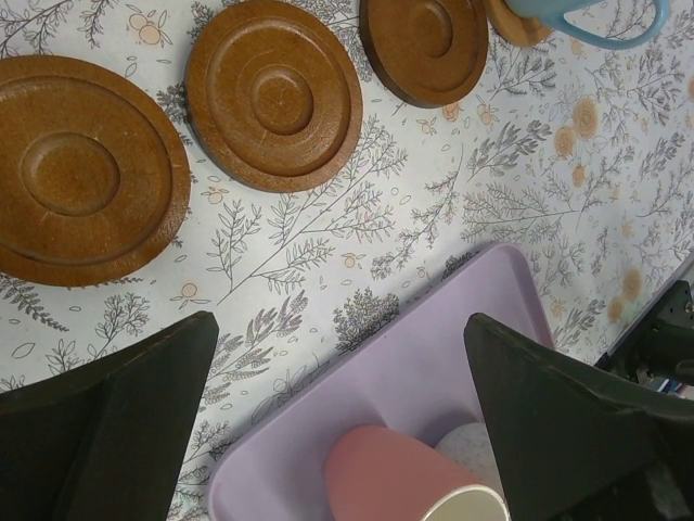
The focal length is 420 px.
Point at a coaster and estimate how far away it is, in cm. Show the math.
Location: (94, 178)
Endpoints: (94, 65), (94, 283)
Apparent size = 283 - 65 = 218 px
Actual size ≈ 10.6 cm
Depth = focal length × actual size / apparent size = 420 × 10.6 / 218 = 20.4 cm
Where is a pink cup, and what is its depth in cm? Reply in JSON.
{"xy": [384, 477], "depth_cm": 24.1}
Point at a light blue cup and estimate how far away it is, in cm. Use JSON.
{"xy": [553, 18], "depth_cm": 32.4}
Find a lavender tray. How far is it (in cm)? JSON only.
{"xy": [406, 382], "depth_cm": 32.5}
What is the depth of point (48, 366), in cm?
21.3
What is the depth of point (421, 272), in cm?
32.6
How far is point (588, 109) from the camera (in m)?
0.407
